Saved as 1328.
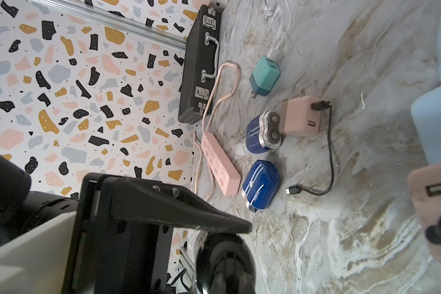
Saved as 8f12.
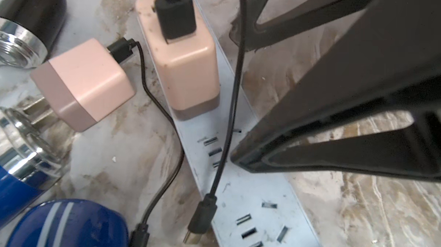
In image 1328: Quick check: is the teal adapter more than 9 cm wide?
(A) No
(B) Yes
(A)
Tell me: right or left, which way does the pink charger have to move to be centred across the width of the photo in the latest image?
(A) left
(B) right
(B)
